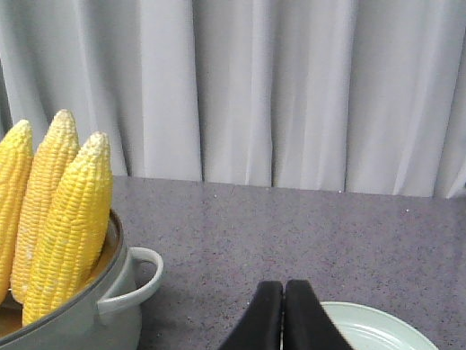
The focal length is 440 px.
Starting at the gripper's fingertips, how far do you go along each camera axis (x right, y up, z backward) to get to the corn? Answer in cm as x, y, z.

-17.2, 0.3, -23.0

